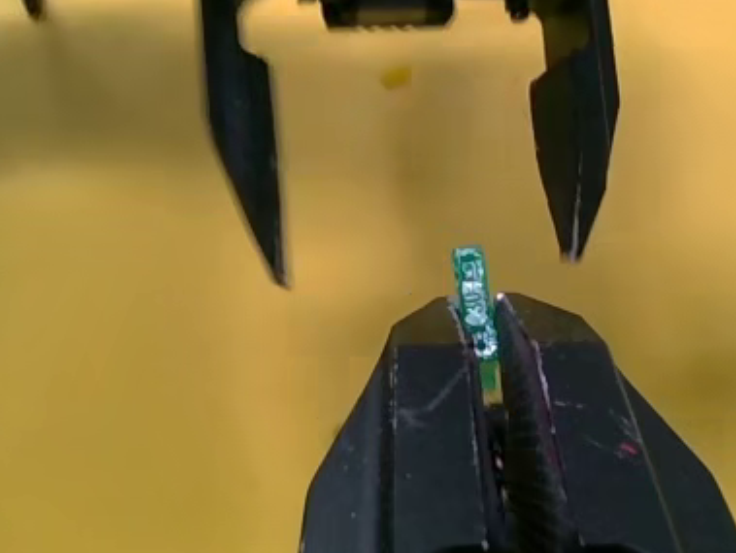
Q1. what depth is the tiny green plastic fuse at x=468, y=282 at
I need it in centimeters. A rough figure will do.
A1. 11

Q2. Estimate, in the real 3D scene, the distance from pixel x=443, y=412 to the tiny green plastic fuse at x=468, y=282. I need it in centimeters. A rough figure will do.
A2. 4

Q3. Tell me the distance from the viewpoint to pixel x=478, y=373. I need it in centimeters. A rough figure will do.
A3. 7

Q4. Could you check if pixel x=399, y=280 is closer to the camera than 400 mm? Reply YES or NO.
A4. YES

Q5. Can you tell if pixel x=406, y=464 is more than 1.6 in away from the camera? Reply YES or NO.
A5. YES

